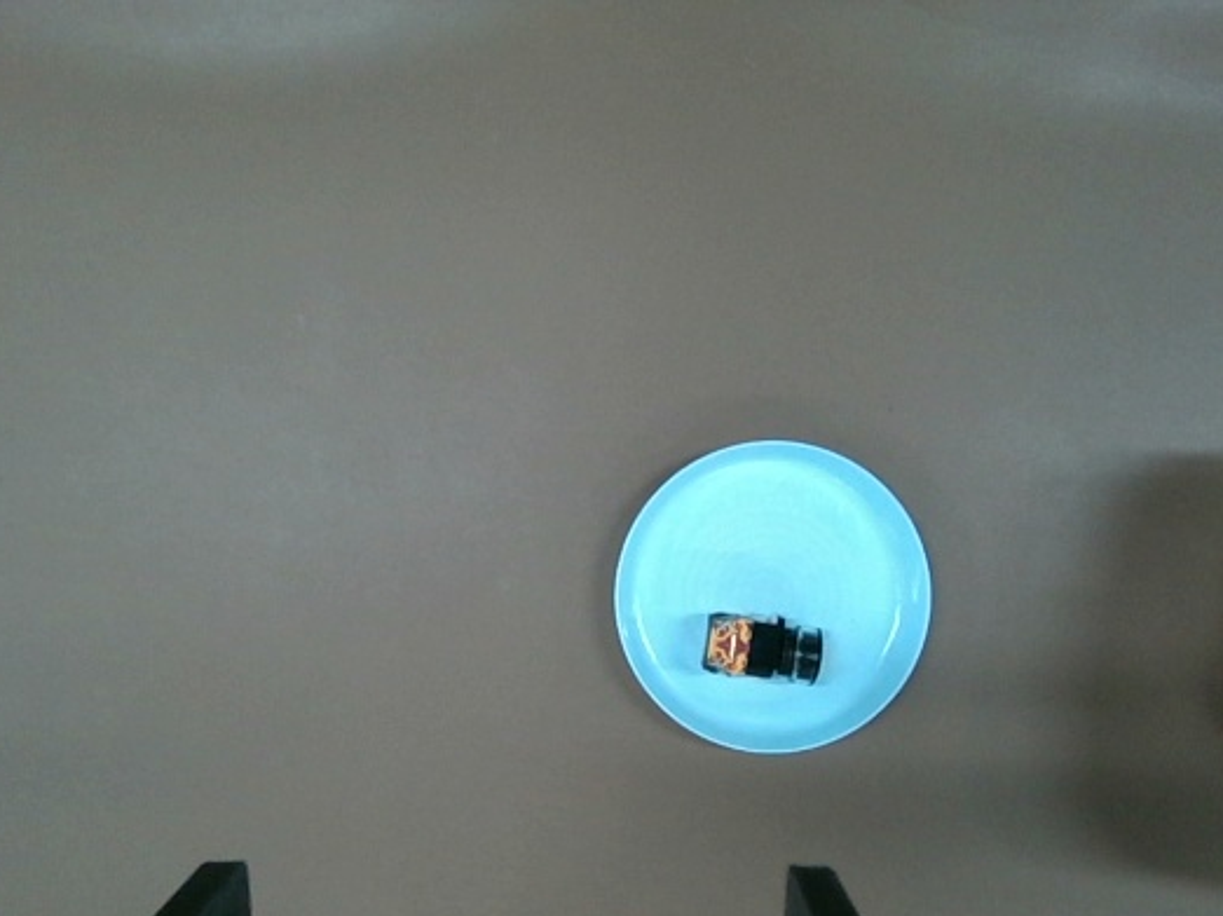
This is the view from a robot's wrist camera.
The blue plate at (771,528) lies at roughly 54.8 cm from the camera.
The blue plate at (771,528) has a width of 18.5 cm.
